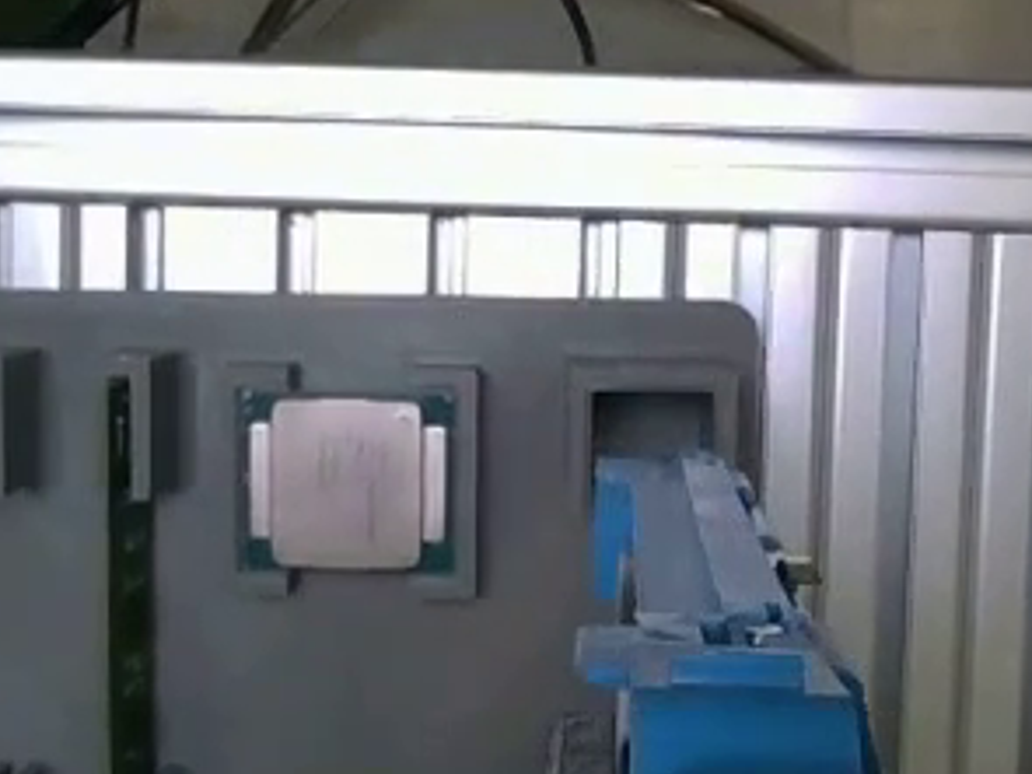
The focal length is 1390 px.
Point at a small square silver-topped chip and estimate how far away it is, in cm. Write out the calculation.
Position in the image: (344, 457)
Opposite edges: (344, 401), (344, 569)
Apparent span = 569 − 401 = 168 px
True span ≈ 4.1 cm
Depth = focal length × true span / apparent span = 1390 × 4.1 / 168 = 33.9 cm
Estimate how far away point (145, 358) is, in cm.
33.4
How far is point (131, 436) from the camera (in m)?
0.340
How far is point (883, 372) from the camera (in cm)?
36.3
